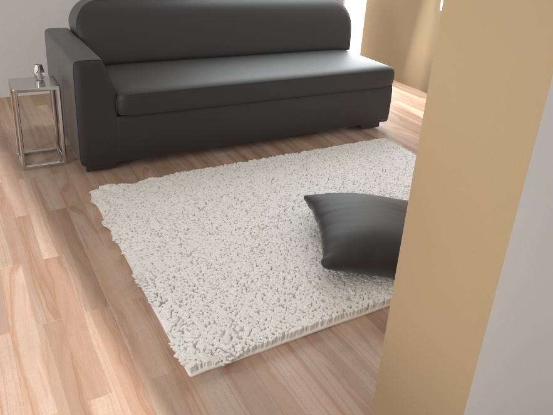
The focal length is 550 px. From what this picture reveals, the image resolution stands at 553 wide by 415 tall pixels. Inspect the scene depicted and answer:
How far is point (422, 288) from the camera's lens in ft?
4.03

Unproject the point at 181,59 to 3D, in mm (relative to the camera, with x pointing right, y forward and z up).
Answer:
(-636, 3593, 982)

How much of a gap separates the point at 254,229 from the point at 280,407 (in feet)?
3.26

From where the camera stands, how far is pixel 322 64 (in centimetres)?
372

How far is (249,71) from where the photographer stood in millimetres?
3437

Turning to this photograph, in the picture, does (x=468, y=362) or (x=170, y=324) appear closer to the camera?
(x=468, y=362)

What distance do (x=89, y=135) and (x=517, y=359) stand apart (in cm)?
242

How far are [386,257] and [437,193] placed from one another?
1157 mm

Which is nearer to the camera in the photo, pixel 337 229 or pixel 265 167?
pixel 337 229

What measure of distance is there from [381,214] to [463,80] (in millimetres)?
1459

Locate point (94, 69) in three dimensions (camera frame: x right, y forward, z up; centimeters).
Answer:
(-95, 281, 72)

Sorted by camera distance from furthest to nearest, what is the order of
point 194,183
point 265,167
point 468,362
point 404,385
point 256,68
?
point 256,68 → point 265,167 → point 194,183 → point 404,385 → point 468,362

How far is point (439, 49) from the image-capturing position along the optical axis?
1.04 metres

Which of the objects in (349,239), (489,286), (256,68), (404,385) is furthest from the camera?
(256,68)

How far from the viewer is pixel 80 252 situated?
2.41m

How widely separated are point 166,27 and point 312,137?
1.23 m

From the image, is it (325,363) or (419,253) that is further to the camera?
(325,363)

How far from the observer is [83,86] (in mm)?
2821

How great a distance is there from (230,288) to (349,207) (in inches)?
25.7

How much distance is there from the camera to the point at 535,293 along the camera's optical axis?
1135mm

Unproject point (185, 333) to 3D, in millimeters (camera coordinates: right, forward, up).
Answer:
(-317, 1977, -435)

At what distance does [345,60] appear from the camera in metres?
3.87

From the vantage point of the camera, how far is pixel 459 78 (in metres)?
1.01
